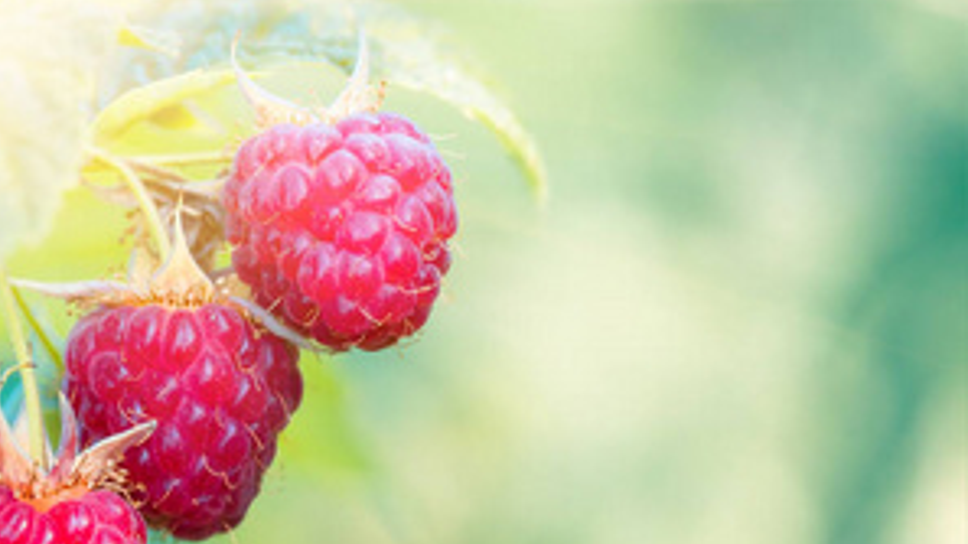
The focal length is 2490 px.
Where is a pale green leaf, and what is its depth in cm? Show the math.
Position in the image: (317, 37)
Opposite edges: (145, 4), (529, 135)
Size in pixels = sqrt((529 - 145)^2 + (135 - 4)^2) = 406 px
Real size: about 3.4 cm
Distance from the camera = focal length * real size / size in pixels = 2490 * 3.4 / 406 = 20.9 cm
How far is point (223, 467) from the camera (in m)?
0.203
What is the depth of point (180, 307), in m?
0.206
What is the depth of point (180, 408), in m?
0.204
